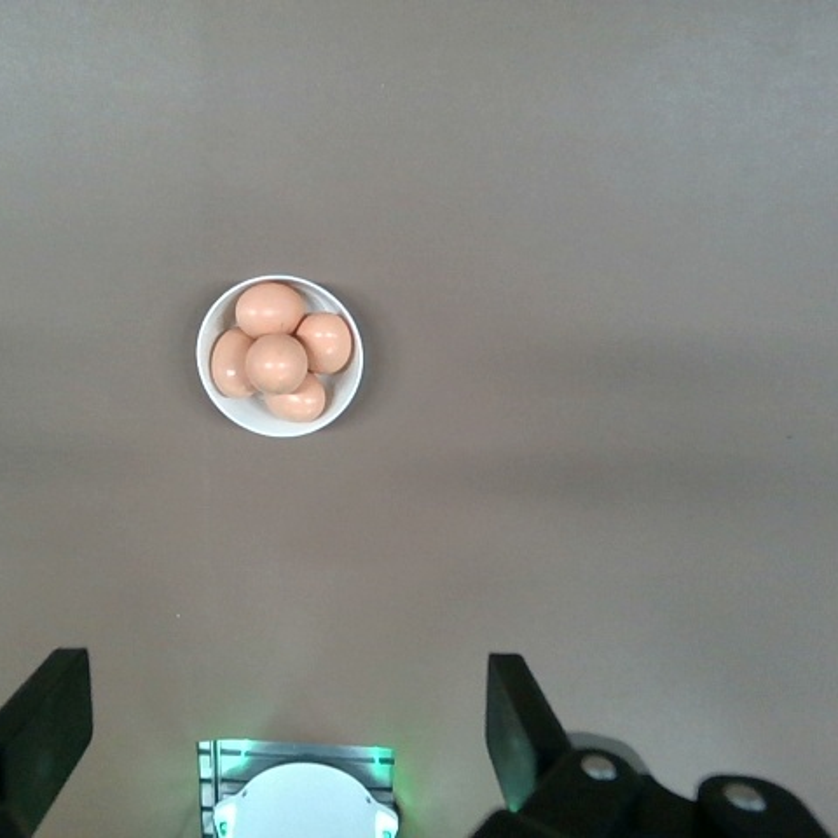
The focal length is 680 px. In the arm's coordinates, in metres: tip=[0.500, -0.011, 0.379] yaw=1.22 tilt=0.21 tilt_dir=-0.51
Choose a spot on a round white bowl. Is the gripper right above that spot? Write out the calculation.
Round white bowl: at (252, 414)
Where the gripper would land: (334, 354)
Offset right in the image ≈ -0.063 m
Offset up in the image ≈ -0.046 m
Image right, in the arm's axes = (cos(yaw), sin(yaw)) = (cos(1.22), sin(1.22)) = (0.344, 0.939)
Image up, in the arm's axes = (-sin(yaw), cos(yaw)) = (-0.939, 0.344)
Move = offset right * image right + offset up * image up = -0.063 * (0.344, 0.939) + (-0.046) * (-0.939, 0.344) = (0.022, -0.075) m
Target = tip + move = (0.500, -0.011) + (0.022, -0.075) = (0.522, -0.086) m
Distance to move = sqrt(0.022^2 + (-0.075)^2) = 0.078 m
Lined up (within 0.02 m)? 0.078 >= 0.02, so no
